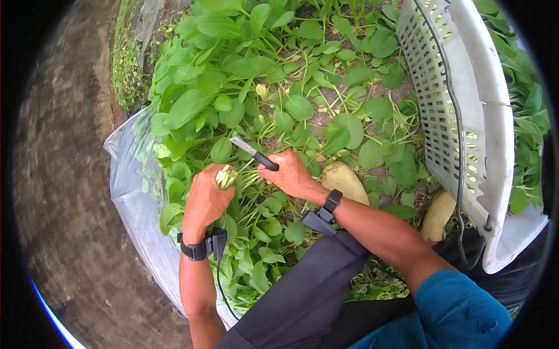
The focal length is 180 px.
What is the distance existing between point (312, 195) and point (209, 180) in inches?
7.79

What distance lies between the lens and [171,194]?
370 mm

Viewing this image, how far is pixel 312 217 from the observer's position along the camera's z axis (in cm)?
32.0

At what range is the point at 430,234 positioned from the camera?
12.32 inches

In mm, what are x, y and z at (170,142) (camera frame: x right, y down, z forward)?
(-244, -69, 327)

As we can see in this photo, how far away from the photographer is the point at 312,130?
1.399ft

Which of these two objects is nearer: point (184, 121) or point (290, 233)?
point (184, 121)

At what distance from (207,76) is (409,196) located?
54.6 centimetres

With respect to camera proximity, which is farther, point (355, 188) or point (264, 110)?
point (264, 110)

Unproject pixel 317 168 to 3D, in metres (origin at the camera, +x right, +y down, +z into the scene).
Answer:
(0.087, -0.014, 0.450)

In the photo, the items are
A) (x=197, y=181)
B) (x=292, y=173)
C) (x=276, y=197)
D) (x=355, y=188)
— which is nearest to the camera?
(x=197, y=181)

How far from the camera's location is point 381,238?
264 mm

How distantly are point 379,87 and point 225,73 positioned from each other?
0.337 metres

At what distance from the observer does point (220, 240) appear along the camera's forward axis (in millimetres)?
316

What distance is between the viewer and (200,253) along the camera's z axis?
11.04 inches

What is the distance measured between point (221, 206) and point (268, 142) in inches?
9.88

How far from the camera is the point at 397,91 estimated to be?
0.992 feet

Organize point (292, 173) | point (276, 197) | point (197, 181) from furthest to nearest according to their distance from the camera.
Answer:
1. point (276, 197)
2. point (292, 173)
3. point (197, 181)

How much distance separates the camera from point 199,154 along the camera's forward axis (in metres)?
0.569

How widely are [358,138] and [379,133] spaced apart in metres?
0.058

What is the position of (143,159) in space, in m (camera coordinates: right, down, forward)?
(-0.848, -0.088, 0.836)

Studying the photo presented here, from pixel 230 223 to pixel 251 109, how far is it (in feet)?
0.960

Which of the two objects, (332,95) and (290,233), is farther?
(290,233)
